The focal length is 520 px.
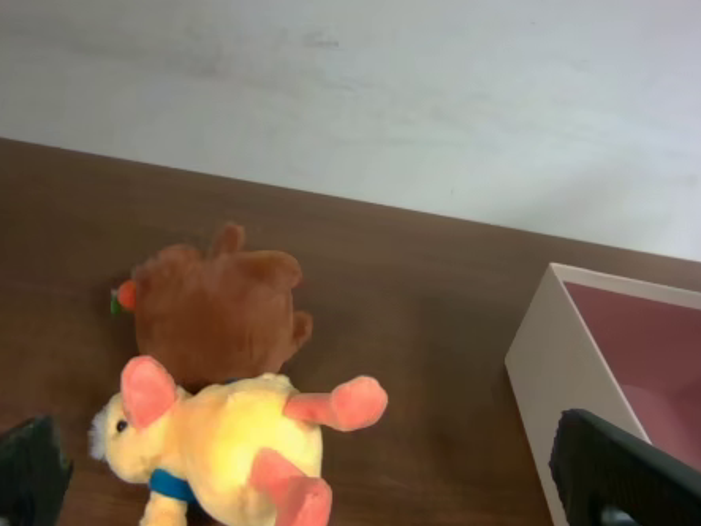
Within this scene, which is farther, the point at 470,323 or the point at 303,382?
the point at 470,323

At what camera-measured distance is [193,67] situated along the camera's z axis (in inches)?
21.76

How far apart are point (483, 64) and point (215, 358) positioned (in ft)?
1.430

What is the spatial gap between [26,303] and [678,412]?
49.1 centimetres

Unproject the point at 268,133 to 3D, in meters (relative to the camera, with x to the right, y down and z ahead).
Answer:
(-0.097, -0.150, 0.590)

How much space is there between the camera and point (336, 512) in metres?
0.271

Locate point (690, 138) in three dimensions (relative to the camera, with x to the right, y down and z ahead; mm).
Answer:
(379, -139, 597)

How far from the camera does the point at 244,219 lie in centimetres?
53.0

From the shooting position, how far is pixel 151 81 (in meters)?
0.559

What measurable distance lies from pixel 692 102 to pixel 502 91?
20.5 centimetres

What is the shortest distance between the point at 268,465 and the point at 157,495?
0.194 ft

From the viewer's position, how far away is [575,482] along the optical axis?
9.3 centimetres

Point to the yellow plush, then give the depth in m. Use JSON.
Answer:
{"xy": [227, 445], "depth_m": 0.216}

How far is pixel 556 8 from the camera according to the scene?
0.528 meters

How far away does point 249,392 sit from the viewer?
23.5cm

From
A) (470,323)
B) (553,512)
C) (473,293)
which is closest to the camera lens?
(553,512)

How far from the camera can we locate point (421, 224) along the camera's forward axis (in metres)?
0.609

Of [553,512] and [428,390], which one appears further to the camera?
[428,390]

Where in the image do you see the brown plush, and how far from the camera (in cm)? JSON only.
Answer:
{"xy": [211, 304], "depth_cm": 28.7}
